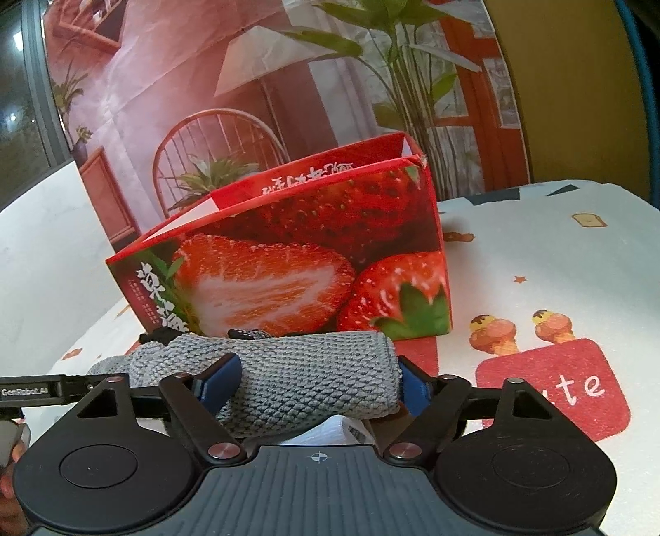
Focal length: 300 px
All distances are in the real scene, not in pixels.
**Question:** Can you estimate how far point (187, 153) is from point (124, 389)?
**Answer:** approx 0.744m

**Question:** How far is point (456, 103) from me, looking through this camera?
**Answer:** That's 0.466m.

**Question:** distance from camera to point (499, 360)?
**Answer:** Its depth is about 0.170m.

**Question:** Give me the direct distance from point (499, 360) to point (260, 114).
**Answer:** Somewhere around 0.632m.

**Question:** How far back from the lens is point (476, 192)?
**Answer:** Its depth is about 0.544m.

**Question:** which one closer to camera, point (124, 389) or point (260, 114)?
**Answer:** Going with point (124, 389).

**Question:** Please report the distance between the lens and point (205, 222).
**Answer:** That's 0.206m.

